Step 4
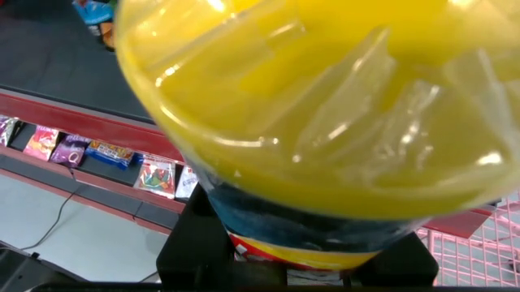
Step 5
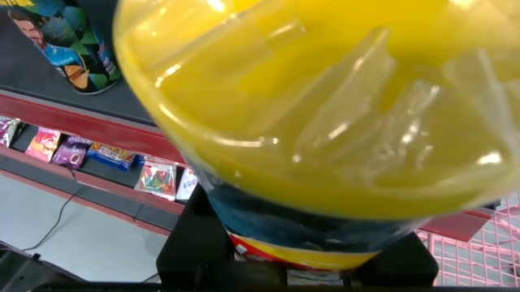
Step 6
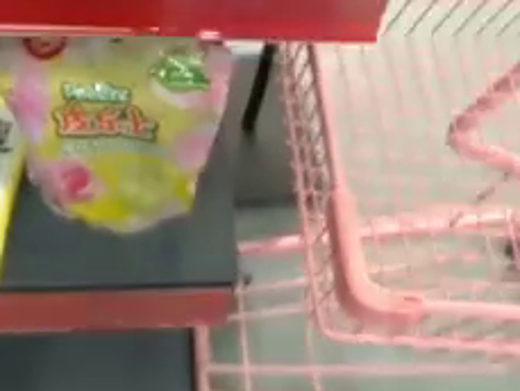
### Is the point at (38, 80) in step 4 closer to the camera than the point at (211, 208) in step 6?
Yes

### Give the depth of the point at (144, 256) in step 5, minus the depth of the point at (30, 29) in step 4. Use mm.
645

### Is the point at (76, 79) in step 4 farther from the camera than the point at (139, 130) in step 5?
Yes

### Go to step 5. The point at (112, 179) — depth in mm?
763

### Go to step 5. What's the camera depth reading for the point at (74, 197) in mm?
1203

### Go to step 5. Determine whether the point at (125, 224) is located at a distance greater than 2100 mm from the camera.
No

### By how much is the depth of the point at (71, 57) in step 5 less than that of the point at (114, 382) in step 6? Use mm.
679

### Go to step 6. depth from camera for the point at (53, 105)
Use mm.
534

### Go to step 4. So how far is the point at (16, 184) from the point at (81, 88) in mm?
1394

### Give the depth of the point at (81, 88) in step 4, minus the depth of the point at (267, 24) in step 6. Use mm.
63

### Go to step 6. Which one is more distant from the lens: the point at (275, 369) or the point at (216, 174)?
point at (275, 369)

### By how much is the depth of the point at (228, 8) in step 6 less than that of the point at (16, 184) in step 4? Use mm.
1044

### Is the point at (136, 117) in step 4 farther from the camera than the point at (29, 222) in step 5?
No

